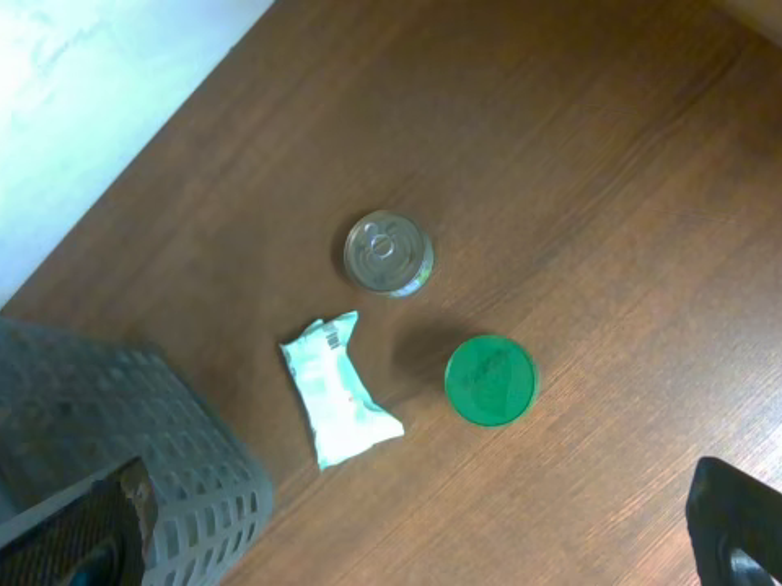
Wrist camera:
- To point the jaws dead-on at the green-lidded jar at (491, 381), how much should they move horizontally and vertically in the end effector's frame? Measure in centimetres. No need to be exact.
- right: 5 centimetres, down: 14 centimetres
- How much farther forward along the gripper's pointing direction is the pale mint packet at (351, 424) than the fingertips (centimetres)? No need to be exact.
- 29 centimetres
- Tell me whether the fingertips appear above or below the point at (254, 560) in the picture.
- above
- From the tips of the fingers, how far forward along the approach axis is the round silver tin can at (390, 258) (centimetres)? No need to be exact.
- 37 centimetres
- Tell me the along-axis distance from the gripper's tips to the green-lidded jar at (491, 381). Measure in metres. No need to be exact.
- 0.25 metres
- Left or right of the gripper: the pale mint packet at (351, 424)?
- left
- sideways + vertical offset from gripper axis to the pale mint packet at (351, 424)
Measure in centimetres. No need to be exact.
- left: 6 centimetres, down: 22 centimetres
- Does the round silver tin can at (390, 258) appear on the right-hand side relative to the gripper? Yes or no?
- no
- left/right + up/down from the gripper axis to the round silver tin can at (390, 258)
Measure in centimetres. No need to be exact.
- left: 3 centimetres, down: 10 centimetres
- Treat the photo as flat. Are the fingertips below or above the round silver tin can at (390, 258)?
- below
